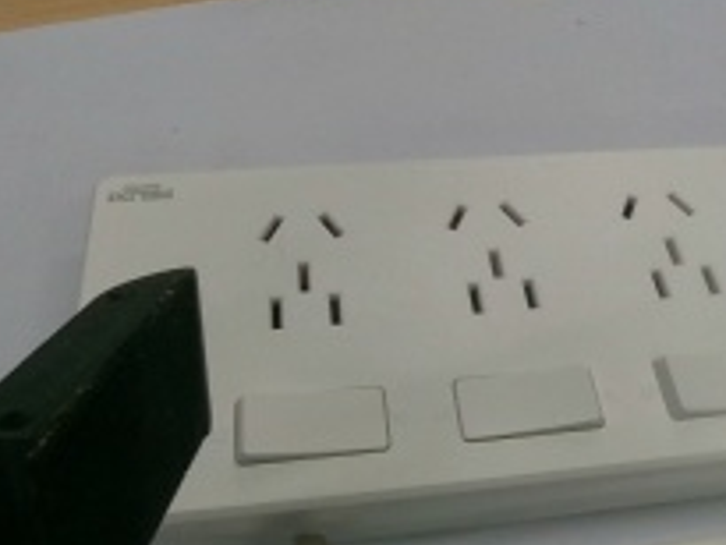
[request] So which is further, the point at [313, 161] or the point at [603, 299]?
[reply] The point at [313, 161]
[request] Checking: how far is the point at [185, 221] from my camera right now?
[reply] 18.3cm
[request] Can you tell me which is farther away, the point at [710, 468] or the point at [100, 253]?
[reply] The point at [100, 253]
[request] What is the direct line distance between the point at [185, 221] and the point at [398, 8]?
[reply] 13.1cm
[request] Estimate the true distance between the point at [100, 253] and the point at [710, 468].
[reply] 13.9cm
